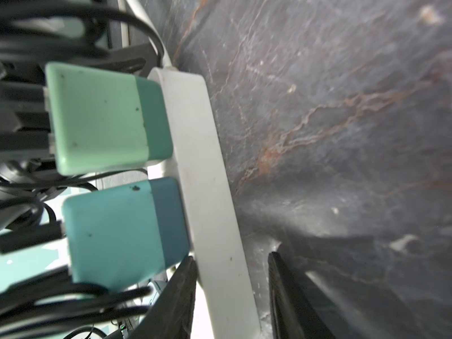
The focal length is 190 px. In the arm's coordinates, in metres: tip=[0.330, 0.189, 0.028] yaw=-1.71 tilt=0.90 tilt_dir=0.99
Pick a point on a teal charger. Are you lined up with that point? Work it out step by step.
Teal charger: pixel (126, 233)
Going straight down, the gripper lands at: (257, 256)
Gap right in the image ≈ -0.019 m
Gap up in the image ≈ 0.025 m
Image right, in the arm's axes = (cos(yaw), sin(yaw)) = (cos(-1.71), sin(-1.71)) = (-0.139, -0.990)
Image up, in the arm's axes = (-sin(yaw), cos(yaw)) = (0.990, -0.139)
Move = gap right · image right + gap up · image up = -0.019 · (-0.139, -0.990) + 0.025 · (0.990, -0.139) = (0.027, 0.015) m
Target = tip + move = (0.330, 0.189) + (0.027, 0.015) = (0.357, 0.204) m
Length of the move = √(0.027² + 0.015²) = 0.031 m
Lined up (within 0.02 m)? 0.031 ≥ 0.02, so no
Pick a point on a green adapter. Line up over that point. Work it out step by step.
Green adapter: pixel (106, 107)
Going straight down, the gripper lands at: (257, 256)
Gap right in the image ≈ -0.031 m
Gap up in the image ≈ 0.073 m
Image right, in the arm's axes = (cos(yaw), sin(yaw)) = (cos(-1.71), sin(-1.71)) = (-0.139, -0.990)
Image up, in the arm's axes = (-sin(yaw), cos(yaw)) = (0.990, -0.139)
Move = gap right · image right + gap up · image up = -0.031 · (-0.139, -0.990) + 0.073 · (0.990, -0.139) = (0.077, 0.021) m
Target = tip + move = (0.330, 0.189) + (0.077, 0.021) = (0.407, 0.210) m
Length of the move = √(0.077² + 0.021²) = 0.080 m
Lined up already (within 0.02 m)? 0.080 ≥ 0.02, so no
